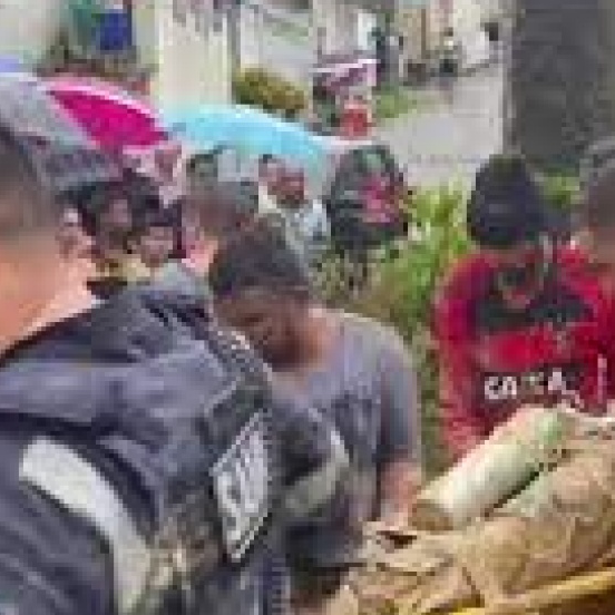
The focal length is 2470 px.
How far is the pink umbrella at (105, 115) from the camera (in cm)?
565.6
